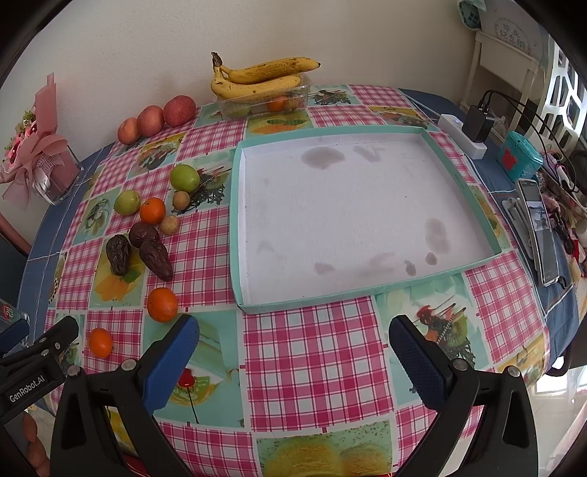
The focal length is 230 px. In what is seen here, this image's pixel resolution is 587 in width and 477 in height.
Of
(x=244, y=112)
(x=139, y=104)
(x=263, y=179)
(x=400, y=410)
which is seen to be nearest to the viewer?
(x=400, y=410)

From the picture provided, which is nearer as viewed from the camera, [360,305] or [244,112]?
[360,305]

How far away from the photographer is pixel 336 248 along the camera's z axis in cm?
22.3

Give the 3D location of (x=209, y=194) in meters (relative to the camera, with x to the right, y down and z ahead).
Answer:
(-0.111, -0.077, 0.281)

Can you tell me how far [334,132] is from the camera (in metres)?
0.286

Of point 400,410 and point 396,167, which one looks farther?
point 396,167

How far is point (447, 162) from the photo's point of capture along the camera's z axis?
0.243 metres

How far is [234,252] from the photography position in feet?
0.666

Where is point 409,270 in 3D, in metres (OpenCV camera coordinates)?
(0.118, 0.019, 0.205)

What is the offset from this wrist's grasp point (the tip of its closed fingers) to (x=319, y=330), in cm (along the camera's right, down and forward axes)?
(2.2, 3.2, 5.9)

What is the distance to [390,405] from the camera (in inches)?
5.74

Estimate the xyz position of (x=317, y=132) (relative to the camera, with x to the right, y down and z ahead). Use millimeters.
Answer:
(34, -168, 284)

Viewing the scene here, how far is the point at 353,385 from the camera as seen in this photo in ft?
0.527

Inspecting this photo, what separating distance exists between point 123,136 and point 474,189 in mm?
729

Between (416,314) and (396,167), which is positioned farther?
(396,167)

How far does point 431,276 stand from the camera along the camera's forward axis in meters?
0.181

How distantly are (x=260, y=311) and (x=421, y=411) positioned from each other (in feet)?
0.573

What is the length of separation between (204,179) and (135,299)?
19.0 cm

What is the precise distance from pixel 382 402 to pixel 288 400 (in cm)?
8.0

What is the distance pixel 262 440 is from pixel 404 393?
128mm

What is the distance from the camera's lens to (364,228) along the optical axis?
23.1 centimetres

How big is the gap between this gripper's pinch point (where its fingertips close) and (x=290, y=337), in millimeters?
70

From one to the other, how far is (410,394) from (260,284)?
17.6cm

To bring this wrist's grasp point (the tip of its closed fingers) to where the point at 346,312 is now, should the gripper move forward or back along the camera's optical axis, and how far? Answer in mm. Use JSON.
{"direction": "forward", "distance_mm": 65}

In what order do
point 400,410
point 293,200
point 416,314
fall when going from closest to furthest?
point 400,410, point 416,314, point 293,200

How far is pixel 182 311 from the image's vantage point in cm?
20.6

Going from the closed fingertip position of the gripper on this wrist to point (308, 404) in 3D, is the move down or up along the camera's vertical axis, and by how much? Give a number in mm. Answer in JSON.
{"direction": "down", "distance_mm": 89}
